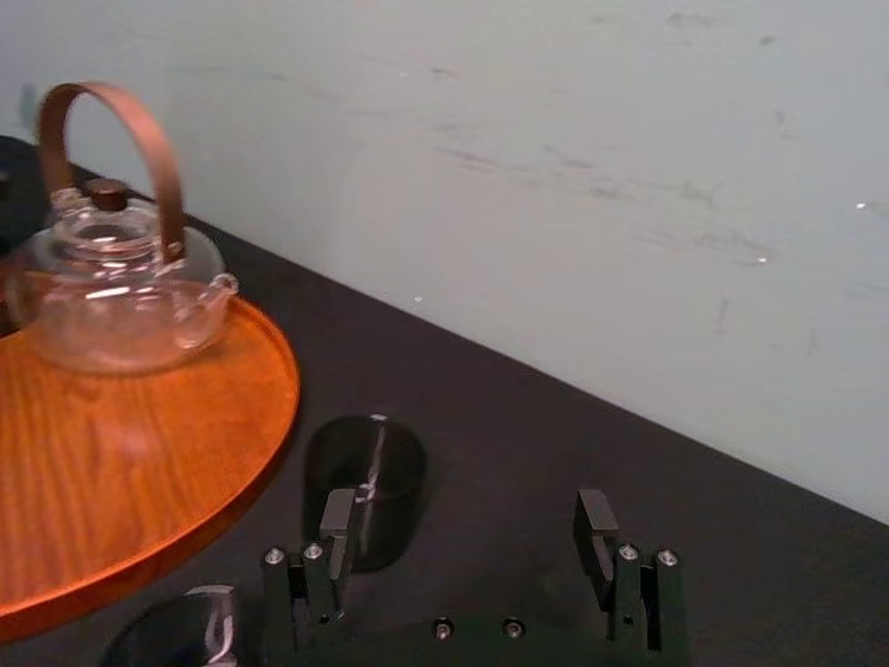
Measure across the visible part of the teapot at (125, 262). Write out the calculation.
Actual span: about 17.3 cm
Endpoints: (104, 373), (154, 119)
Span in pixels = sqrt((154 - 104)^2 + (373 - 119)^2) = 259 px
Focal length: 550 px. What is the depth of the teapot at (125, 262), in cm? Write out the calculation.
Depth = focal length * actual span / span in pixels = 550 * 17.3 / 259 = 36.7 cm
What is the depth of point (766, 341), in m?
0.397
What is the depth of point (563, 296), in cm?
46.4
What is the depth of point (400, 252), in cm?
53.2
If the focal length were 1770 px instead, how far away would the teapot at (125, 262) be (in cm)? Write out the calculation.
Depth = focal length * actual span / span in pixels = 1770 * 17.3 / 259 = 118.2 cm
